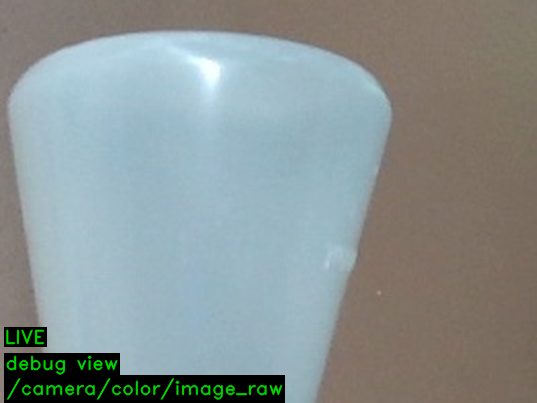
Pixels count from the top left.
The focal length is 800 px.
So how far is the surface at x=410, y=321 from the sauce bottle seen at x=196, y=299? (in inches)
10.3 inches

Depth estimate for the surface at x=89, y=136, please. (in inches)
4.8 inches

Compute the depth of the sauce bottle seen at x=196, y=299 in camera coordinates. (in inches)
4.6 inches

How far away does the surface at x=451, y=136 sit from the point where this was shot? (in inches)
15.9 inches

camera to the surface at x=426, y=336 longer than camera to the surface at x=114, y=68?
yes

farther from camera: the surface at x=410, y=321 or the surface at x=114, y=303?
the surface at x=410, y=321

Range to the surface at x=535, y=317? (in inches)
15.4 inches

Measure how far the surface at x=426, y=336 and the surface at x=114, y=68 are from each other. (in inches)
10.8 inches

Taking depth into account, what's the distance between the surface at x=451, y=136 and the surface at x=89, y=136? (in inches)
12.1 inches

